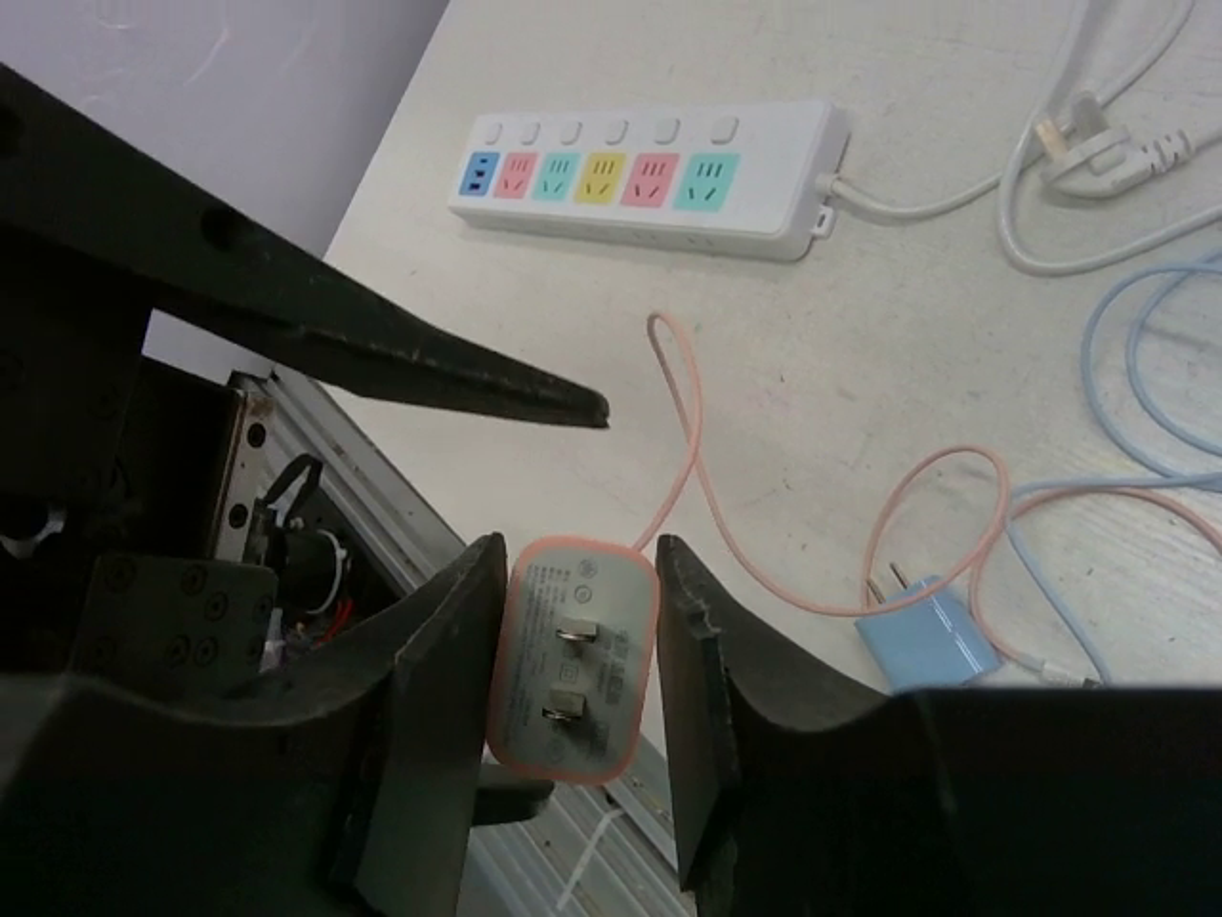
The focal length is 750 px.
- Held up at the same distance, which would hide a smaller area of the wall behind it, the pink plug or the power strip?
- the pink plug
- Set down on a tray, which would leave less free space on it, the pink plug or the power strip?
- the power strip
- When handing tools across in bottom-to-top image order, which of the power strip or the pink plug passes over first?
- the pink plug
